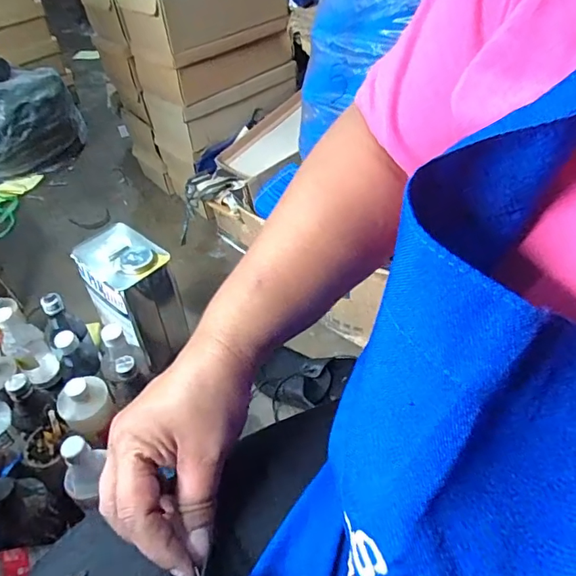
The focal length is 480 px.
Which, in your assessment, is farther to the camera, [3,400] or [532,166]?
[3,400]

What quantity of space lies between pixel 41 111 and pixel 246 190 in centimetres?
84.9

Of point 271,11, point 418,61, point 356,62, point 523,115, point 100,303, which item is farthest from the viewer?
point 271,11

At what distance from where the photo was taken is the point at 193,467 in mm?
264

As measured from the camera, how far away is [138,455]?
0.258 meters

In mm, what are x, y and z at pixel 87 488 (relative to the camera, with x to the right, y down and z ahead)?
(-256, 253, 614)

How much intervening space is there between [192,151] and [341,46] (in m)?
0.433

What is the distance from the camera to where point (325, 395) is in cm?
81.1

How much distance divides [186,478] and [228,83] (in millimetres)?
933

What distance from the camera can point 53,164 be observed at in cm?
138.6

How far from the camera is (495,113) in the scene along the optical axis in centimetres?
18.6

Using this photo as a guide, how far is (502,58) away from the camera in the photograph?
18.1cm

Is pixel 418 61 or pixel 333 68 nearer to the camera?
pixel 418 61

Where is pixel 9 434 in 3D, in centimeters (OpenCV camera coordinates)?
(-41.4, 21.6, 70.5)

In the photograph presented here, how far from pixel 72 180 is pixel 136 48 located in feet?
1.801

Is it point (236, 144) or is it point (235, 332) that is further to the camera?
point (236, 144)

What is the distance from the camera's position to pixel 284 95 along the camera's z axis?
3.682 ft

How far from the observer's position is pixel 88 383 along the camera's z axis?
70.2 cm

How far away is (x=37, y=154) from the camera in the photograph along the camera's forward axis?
4.449 feet

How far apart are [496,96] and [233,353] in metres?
0.186

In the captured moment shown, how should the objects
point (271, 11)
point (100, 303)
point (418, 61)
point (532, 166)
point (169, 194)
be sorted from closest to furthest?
point (532, 166) → point (418, 61) → point (100, 303) → point (271, 11) → point (169, 194)

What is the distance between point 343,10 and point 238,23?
356mm

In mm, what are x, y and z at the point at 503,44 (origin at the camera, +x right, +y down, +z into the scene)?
(79, -90, 179)
